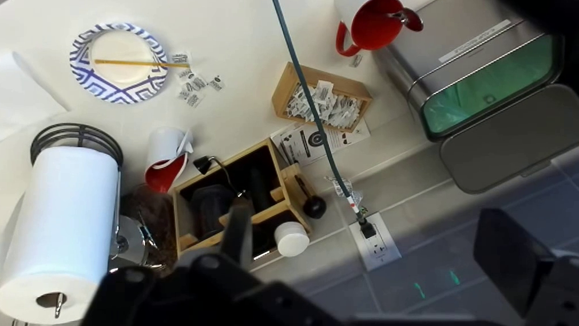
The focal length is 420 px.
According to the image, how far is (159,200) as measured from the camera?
3.086 ft

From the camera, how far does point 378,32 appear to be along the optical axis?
2.306 ft

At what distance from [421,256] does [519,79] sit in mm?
352

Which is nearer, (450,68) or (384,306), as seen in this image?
(450,68)

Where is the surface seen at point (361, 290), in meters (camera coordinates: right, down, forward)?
(0.136, 0.240, 0.782)

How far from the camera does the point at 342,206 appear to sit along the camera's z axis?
911mm

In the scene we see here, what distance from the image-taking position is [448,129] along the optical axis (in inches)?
29.37

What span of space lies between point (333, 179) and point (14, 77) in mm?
634

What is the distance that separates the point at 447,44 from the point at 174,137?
526 mm

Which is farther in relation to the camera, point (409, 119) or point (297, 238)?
point (409, 119)

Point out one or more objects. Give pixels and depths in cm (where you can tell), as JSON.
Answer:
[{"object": "metal bin", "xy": [481, 57], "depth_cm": 67.8}, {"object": "dark cable", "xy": [289, 45]}]

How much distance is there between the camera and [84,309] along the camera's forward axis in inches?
25.83

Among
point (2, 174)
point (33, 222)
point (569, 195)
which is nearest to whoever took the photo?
point (33, 222)

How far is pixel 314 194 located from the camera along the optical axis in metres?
0.893

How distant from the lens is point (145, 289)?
100 mm

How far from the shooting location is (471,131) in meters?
0.743

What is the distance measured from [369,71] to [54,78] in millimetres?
592

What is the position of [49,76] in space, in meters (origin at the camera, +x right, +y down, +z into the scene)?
(-0.408, -0.147, 0.714)
